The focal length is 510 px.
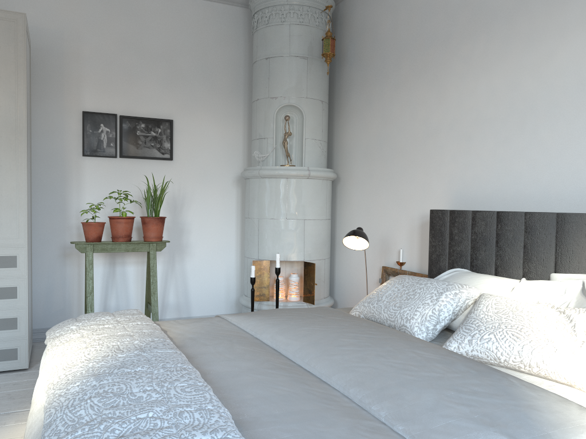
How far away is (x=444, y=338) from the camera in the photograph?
2062 millimetres

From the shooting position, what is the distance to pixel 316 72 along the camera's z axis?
3.91 meters

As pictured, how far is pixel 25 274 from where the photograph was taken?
311cm

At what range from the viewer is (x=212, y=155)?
4.33 meters

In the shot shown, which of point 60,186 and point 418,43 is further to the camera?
point 60,186

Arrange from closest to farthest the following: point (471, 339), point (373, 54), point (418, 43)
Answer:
1. point (471, 339)
2. point (418, 43)
3. point (373, 54)

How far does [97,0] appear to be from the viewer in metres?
3.89

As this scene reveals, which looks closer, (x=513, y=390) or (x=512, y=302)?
(x=513, y=390)

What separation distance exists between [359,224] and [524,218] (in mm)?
1696

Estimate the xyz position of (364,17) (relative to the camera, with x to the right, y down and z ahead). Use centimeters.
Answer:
(55, -162, 389)

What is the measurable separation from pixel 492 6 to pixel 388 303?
177cm

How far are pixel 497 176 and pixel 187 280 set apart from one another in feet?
8.62

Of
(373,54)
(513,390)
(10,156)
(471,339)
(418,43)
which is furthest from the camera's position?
(373,54)

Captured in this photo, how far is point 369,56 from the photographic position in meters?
3.83

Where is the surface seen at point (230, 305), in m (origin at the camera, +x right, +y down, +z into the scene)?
(-0.55, 0.68, 4.47)

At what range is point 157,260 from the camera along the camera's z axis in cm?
418

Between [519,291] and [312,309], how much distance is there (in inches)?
34.7

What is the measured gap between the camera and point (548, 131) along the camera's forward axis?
244 centimetres

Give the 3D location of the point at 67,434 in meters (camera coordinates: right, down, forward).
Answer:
(-0.47, 0.43, 1.06)

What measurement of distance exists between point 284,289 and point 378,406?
8.89 ft

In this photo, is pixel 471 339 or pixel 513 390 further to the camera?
pixel 471 339

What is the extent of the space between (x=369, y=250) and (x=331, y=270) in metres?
0.63

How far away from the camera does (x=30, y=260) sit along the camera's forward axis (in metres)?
3.57
